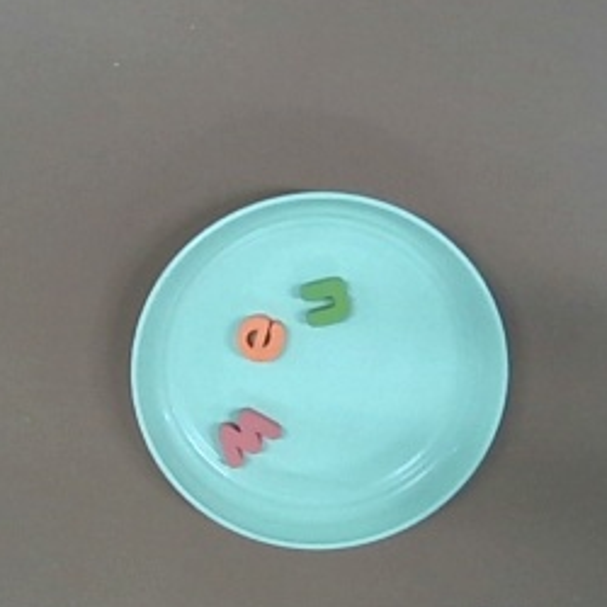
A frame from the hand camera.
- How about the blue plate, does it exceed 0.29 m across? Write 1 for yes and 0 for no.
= 0
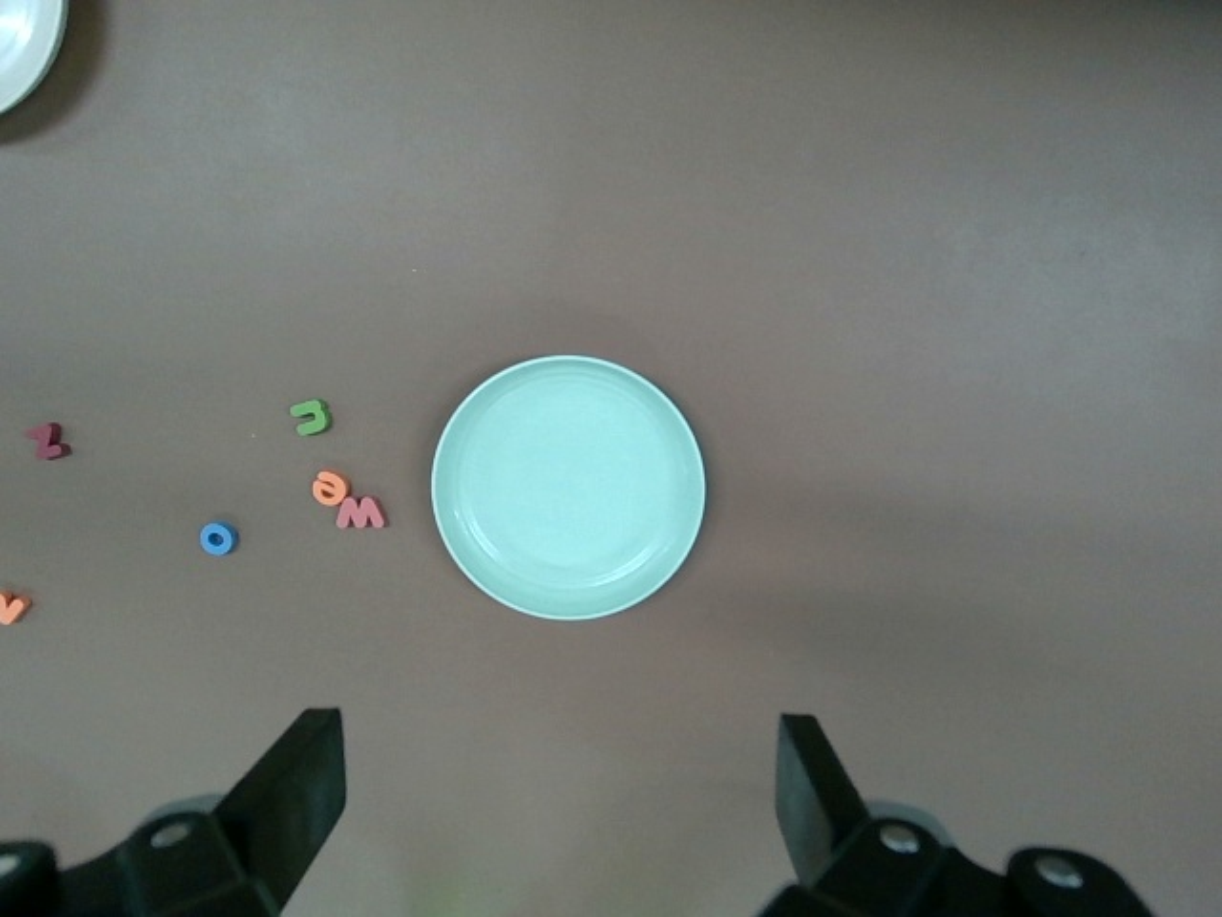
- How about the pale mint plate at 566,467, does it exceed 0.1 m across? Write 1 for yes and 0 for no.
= 1
